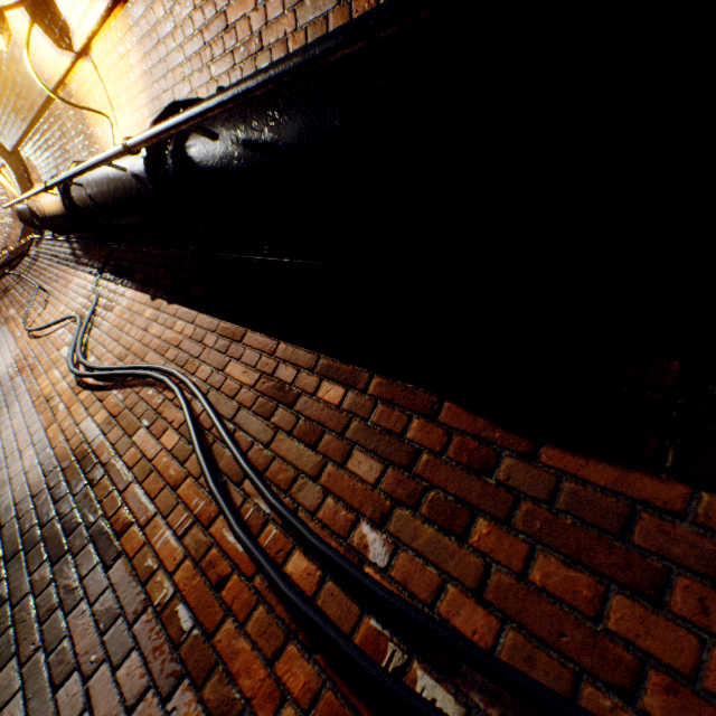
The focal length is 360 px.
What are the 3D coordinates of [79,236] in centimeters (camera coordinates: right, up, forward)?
(-421, 184, 542)

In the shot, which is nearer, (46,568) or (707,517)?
(707,517)

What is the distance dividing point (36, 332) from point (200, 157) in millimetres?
4282

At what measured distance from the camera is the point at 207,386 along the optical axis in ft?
6.42

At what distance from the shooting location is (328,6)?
166cm

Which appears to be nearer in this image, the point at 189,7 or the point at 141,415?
the point at 141,415

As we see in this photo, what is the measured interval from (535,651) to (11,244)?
17803 mm

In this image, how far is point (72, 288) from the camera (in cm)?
464

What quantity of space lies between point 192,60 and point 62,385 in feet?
8.60

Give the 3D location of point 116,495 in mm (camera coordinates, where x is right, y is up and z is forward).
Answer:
(-1164, -662, 1729)

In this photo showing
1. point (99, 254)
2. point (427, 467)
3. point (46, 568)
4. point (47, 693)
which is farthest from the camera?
point (99, 254)

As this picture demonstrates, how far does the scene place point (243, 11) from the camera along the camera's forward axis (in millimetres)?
2025

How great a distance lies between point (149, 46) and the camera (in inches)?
110

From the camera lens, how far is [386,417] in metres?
1.29

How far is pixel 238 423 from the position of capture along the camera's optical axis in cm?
167

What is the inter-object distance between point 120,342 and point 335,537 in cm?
263

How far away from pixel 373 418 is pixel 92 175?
2551 mm

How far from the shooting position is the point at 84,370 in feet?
9.39

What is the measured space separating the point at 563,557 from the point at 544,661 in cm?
22

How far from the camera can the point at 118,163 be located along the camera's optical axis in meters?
2.00

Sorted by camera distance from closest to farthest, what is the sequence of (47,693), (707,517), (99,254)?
(707,517), (47,693), (99,254)

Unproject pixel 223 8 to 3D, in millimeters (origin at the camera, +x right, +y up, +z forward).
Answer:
(-797, 2068, 2117)

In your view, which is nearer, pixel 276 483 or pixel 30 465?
pixel 276 483
